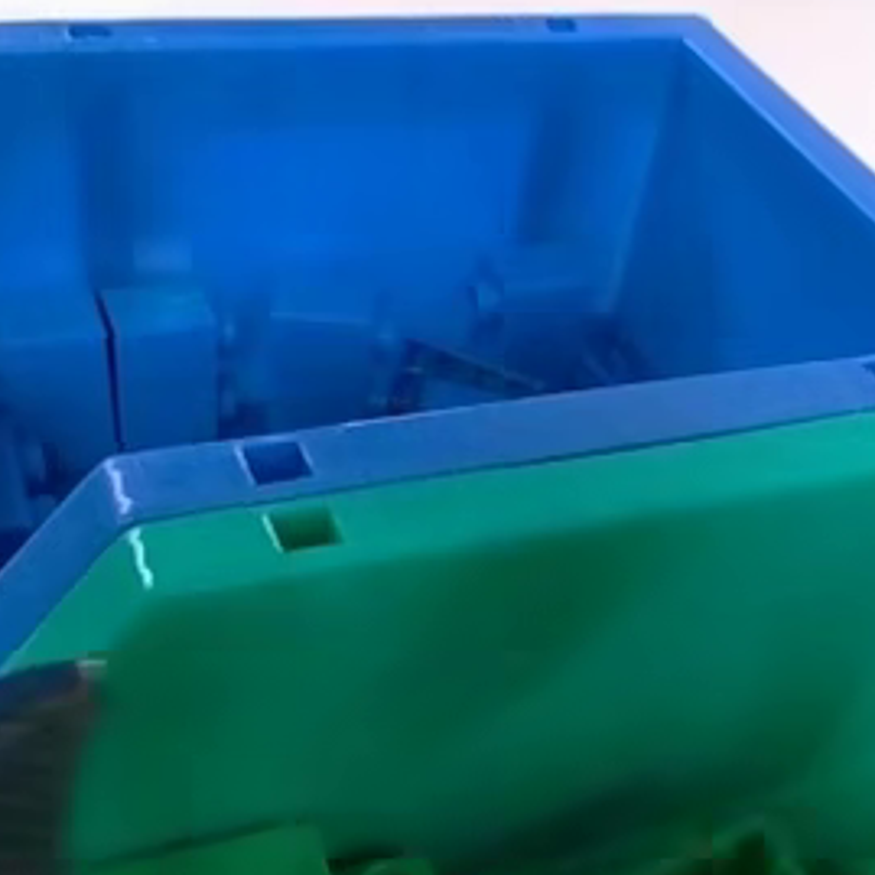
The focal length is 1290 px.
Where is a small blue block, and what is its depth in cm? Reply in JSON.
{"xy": [167, 336], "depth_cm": 23.8}
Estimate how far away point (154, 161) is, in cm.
22.4
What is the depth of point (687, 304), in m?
0.258
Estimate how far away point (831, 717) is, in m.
0.205
